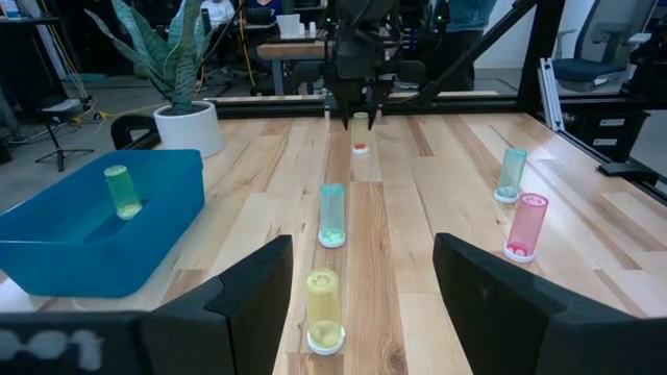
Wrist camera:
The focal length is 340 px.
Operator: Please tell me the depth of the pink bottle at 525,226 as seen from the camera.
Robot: 12.1 in
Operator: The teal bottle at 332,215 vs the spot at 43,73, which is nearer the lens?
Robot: The teal bottle at 332,215
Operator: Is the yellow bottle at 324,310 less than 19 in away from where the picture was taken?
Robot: Yes
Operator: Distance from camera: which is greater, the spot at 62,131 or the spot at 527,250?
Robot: The spot at 62,131
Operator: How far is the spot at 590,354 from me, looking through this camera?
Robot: 1.9 in
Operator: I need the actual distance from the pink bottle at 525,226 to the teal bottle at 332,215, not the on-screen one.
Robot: 7.1 in
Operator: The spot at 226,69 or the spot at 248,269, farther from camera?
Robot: The spot at 226,69
